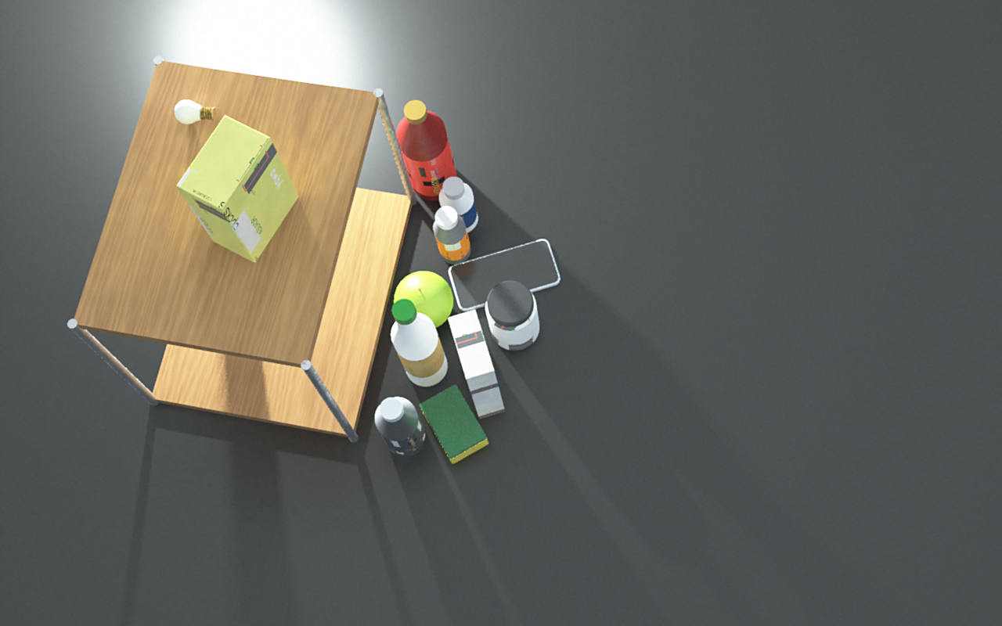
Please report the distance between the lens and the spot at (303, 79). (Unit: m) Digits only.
2.21
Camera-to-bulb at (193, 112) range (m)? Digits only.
1.80
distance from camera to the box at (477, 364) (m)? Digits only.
1.83
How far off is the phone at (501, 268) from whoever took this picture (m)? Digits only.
2.07
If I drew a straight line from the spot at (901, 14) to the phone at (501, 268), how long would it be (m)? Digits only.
0.73
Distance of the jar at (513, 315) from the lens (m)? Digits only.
1.93
